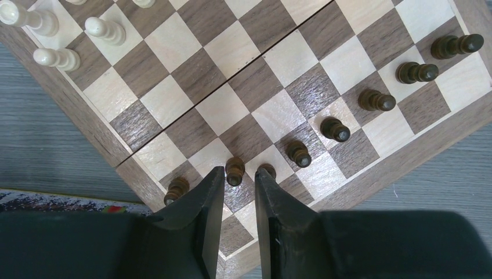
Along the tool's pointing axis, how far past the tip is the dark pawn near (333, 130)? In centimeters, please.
3.2 centimetres

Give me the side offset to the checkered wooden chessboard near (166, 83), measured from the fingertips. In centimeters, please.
5.2 centimetres to the left

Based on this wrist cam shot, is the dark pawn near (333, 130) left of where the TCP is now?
nope

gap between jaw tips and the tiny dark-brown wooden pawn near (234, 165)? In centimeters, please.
3.7 centimetres

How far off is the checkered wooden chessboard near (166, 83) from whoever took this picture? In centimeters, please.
18.3 centimetres

